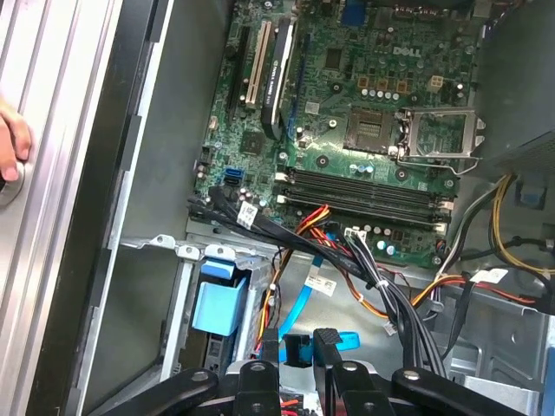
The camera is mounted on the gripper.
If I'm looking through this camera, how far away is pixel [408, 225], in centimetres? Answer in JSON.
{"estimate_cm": 31.5}
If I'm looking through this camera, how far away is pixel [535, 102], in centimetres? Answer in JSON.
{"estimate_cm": 22.7}
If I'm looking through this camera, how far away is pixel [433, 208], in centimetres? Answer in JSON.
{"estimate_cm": 30.6}
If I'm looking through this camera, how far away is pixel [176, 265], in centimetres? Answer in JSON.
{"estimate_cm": 35.0}
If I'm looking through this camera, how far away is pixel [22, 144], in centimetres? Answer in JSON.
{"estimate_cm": 37.8}
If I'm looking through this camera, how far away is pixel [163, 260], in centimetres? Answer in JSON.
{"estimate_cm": 31.5}
